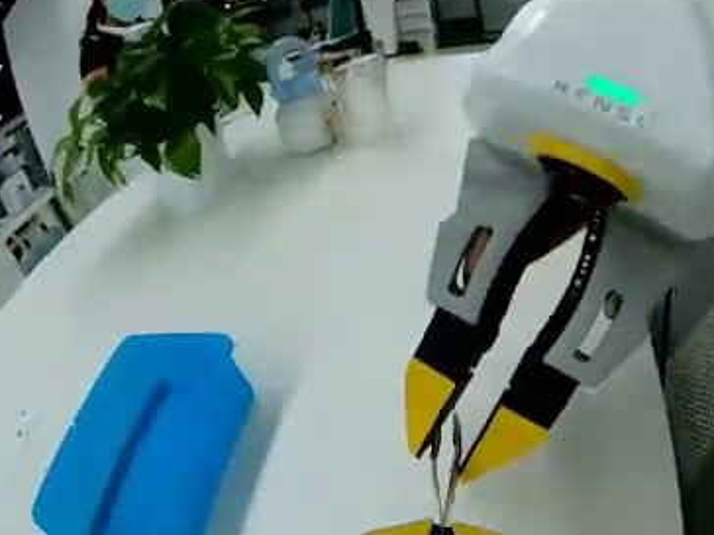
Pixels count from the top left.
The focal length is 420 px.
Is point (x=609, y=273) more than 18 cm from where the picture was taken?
no
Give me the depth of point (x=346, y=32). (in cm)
173.9 cm or so.
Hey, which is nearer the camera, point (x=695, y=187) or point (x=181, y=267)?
Point (x=695, y=187), I think.
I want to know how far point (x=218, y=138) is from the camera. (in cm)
Close to 64.1 cm.
